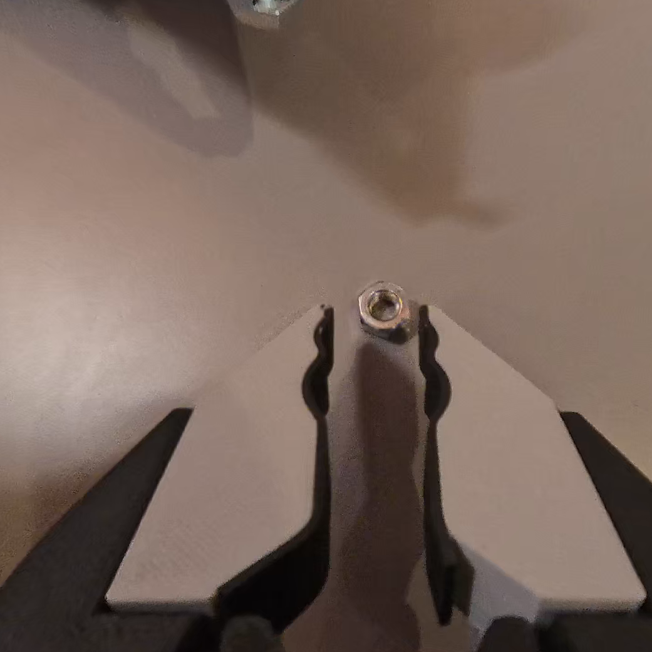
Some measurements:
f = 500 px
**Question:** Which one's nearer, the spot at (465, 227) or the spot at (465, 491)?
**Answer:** The spot at (465, 491)

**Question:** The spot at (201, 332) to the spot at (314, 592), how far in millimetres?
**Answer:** 118 mm

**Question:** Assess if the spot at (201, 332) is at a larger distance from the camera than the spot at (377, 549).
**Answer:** Yes

